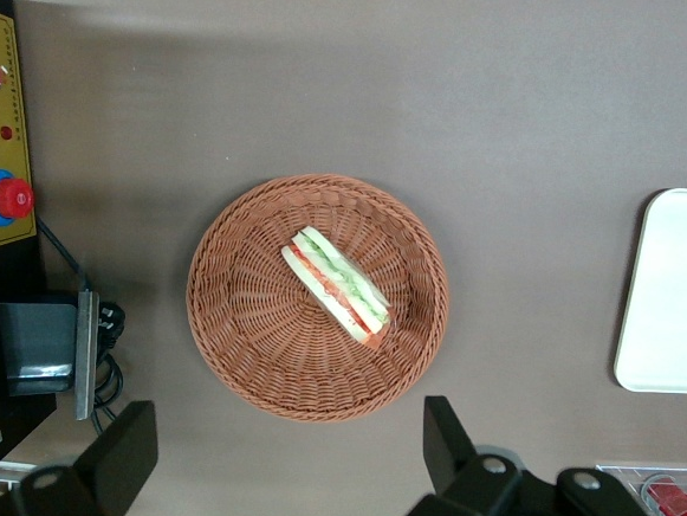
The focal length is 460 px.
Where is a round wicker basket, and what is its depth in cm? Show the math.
Position in the image: (267, 340)
Opposite edges: (187, 298), (447, 298)
Size in the image = 447 - 187 = 260 px
Physical size ≈ 29.0 cm
Distance = focal length × physical size / size in the image = 460 × 29.0 / 260 = 51.3 cm
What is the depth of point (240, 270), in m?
0.55
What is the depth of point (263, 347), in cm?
56.8
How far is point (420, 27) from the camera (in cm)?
50.2
